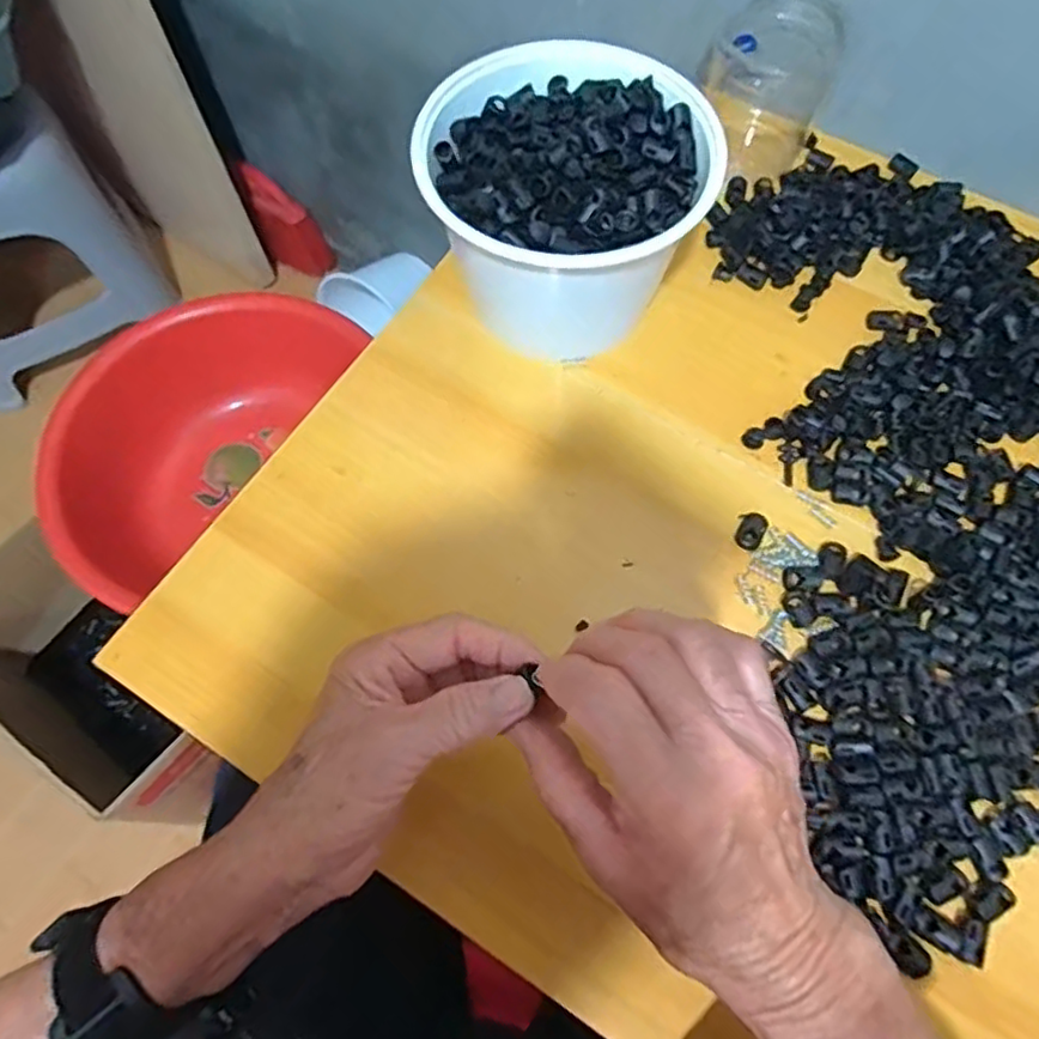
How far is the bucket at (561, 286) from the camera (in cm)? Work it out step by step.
Opposite edges: (569, 41), (569, 361)
Physical span ≈ 19.4 cm
Span in pixels = 361 - 41 = 320 px
Focal length ≈ 730 px
Distance from the camera = focal length × physical span / span in pixels = 730 × 19.4 / 320 = 44.3 cm
